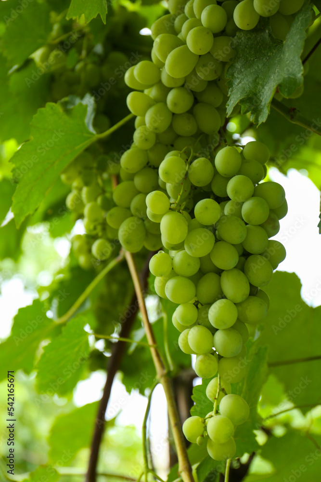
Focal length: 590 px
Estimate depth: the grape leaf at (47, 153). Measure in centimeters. 34.6 cm.
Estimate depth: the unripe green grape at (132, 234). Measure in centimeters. 30.4 cm.
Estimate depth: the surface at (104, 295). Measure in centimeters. 44.6 cm.
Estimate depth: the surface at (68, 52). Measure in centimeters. 41.0 cm.
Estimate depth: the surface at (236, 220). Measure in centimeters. 26.2 cm.
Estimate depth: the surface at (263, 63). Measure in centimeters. 27.6 cm.
